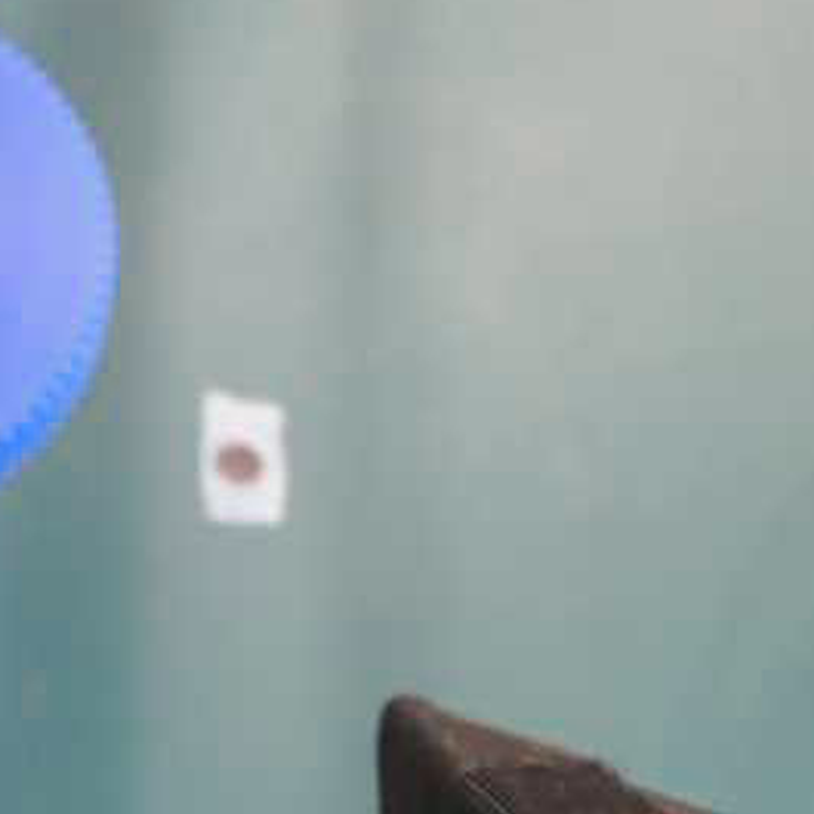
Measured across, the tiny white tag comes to 1.9 centimeters.
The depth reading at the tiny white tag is 44.7 centimeters.
